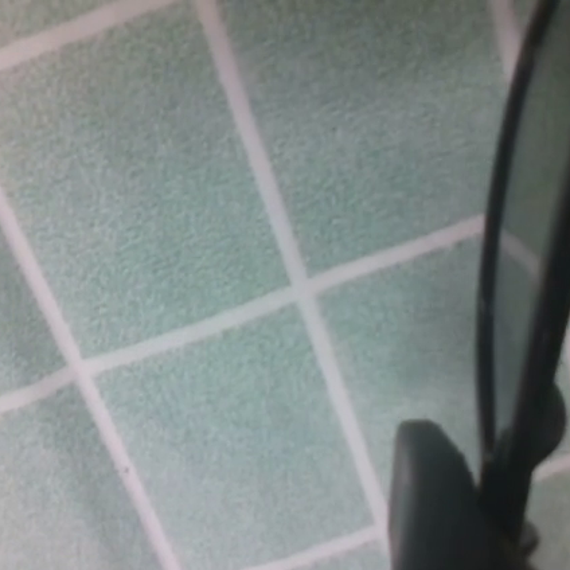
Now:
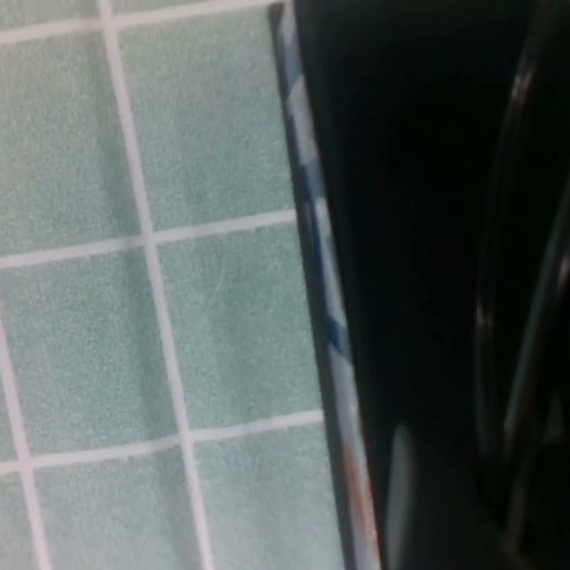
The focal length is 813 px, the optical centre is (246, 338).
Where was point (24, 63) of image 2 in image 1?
out of view
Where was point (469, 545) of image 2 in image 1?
on the gripper
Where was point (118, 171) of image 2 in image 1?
out of view
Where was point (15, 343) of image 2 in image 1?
out of view
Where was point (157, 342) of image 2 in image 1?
out of view
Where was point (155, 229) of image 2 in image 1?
out of view
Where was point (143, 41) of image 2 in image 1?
out of view
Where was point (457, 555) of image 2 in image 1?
on the gripper
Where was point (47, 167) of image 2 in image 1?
out of view
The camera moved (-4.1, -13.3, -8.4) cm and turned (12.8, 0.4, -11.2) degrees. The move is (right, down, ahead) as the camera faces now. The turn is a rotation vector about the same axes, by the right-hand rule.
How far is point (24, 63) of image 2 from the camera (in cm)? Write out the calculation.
Match in image 1: out of view, so can't triangulate
Depth ≈ 19.1 cm
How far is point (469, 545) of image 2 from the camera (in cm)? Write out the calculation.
Match in image 1: it moves with the camera, so can't triangulate
Depth ≈ 7.6 cm
